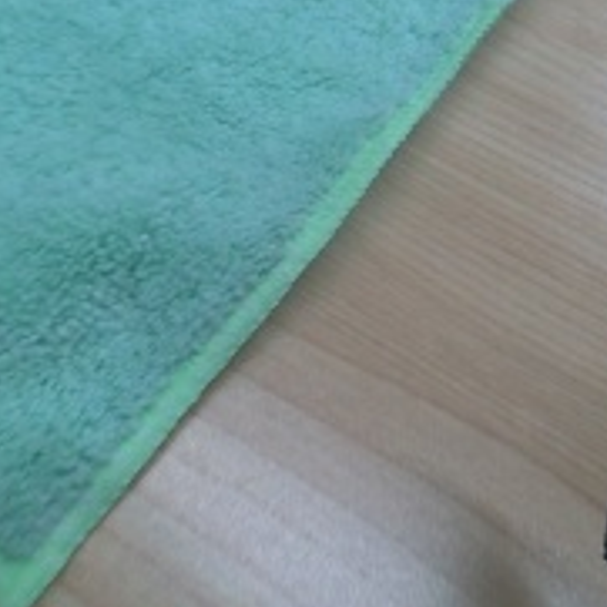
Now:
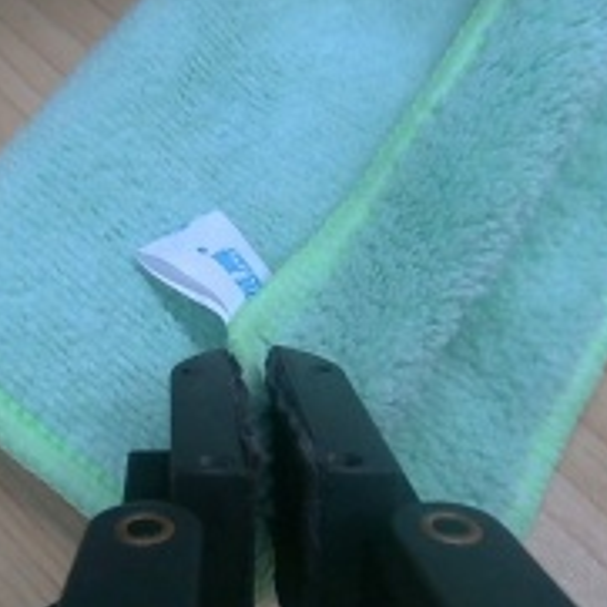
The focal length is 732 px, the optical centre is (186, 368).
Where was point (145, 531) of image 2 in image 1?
on the gripper
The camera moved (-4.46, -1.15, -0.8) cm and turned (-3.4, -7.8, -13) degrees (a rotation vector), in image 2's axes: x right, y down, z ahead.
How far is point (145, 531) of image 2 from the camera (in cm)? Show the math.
In image 1: it moves with the camera, so can't triangulate
Depth by eye ≈ 7.2 cm
